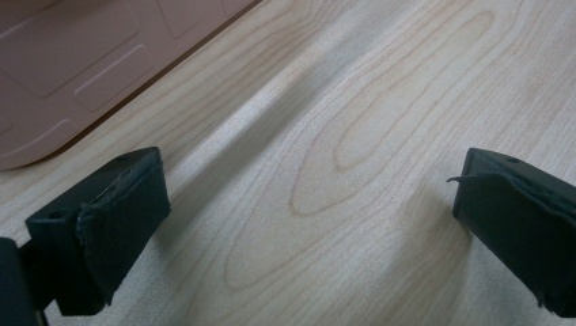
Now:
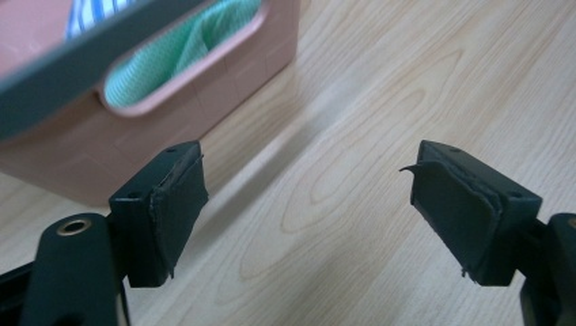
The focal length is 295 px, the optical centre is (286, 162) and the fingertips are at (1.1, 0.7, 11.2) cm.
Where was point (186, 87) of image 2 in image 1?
out of view
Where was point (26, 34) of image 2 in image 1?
out of view
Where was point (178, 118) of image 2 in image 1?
[120, 25]
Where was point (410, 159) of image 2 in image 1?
[481, 107]
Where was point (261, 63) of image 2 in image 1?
out of view
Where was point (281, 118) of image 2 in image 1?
[288, 46]
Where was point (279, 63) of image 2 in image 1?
out of view
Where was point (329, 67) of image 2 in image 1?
out of view
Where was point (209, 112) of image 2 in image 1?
[177, 26]
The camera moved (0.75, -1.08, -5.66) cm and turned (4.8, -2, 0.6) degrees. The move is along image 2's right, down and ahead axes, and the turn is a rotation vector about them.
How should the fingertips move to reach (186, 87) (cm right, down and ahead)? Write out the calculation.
Same point in image 1: out of view, so can't triangulate
Depth: about 13.7 cm
Right of the camera = (x - centre x) * depth / focal length = (186 - 286) * 13.7 / 295 = -4.6 cm
Down from the camera = (y - centre y) * depth / focal length = (87 - 162) * 13.7 / 295 = -3.5 cm
Offset = (right, down, depth) - fingertips = (-4.6, -3.5, 13.7) - (1.1, 0.7, 11.2) = (-5.7, -4.2, 2.5) cm
Is that point where the fingertips would close? no
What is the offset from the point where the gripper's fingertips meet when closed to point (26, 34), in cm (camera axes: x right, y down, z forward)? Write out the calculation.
Same point in image 1: out of view, so can't triangulate
Depth: about 22.7 cm
Right of the camera: about -20.2 cm
Down from the camera: about -9.9 cm
Offset = (right, down, depth) - fingertips = (-20.2, -9.9, 22.7) - (1.1, 0.7, 11.2) = (-21.3, -10.6, 11.5) cm
Is that point where the fingertips would close? no
